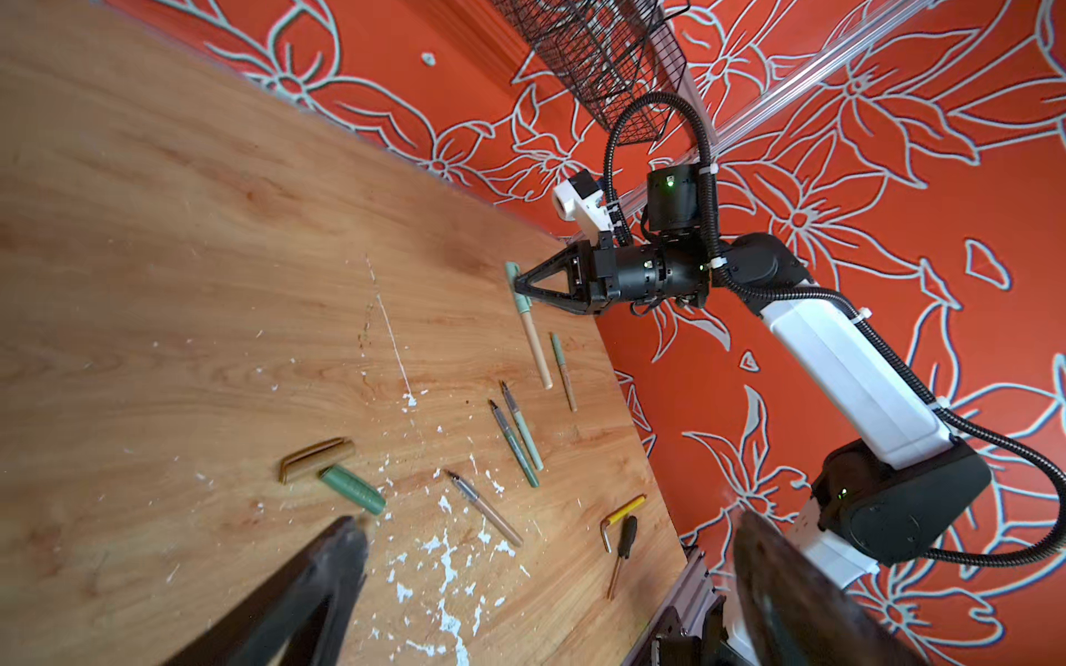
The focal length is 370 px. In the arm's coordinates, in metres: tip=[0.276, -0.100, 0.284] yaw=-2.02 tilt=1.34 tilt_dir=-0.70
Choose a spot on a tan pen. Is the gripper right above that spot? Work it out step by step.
Tan pen: at (461, 482)
Going straight down, the gripper lands at: (207, 643)
Gap right in the picture ≈ 0.163 m
Gap up in the picture ≈ 0.138 m
Picture right, in the arm's axes = (cos(yaw), sin(yaw)) = (cos(-2.02), sin(-2.02)) = (-0.434, -0.901)
Picture up, in the arm's axes = (-sin(yaw), cos(yaw)) = (0.901, -0.434)
Move = gap right * picture right + gap up * picture up = 0.163 * (-0.434, -0.901) + 0.138 * (0.901, -0.434) = (0.054, -0.207) m
New position = tip + move = (0.276, -0.100) + (0.054, -0.207) = (0.330, -0.307) m
Length of the move = sqrt(0.054^2 + (-0.207)^2) = 0.214 m
Lined up (within 0.02 m)? 0.214 >= 0.02, so no
